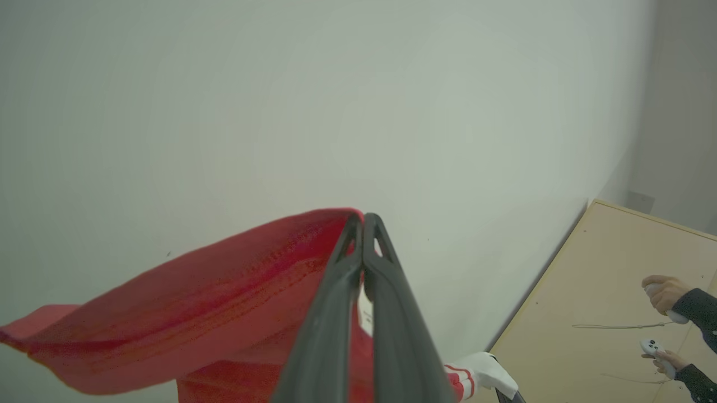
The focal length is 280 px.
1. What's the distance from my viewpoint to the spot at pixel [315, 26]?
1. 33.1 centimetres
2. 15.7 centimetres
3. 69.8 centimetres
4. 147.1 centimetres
1
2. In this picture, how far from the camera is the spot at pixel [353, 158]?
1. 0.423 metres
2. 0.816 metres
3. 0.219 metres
1
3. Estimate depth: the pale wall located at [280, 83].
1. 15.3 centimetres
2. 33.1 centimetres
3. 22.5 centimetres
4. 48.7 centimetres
2
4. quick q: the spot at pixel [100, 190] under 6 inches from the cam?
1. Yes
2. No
2
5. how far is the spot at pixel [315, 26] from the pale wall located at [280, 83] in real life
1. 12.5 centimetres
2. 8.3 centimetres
2
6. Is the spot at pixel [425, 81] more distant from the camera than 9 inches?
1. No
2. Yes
2
